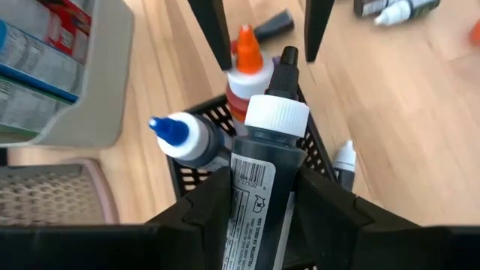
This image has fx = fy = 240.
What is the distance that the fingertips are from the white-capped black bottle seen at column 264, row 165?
1.8 cm

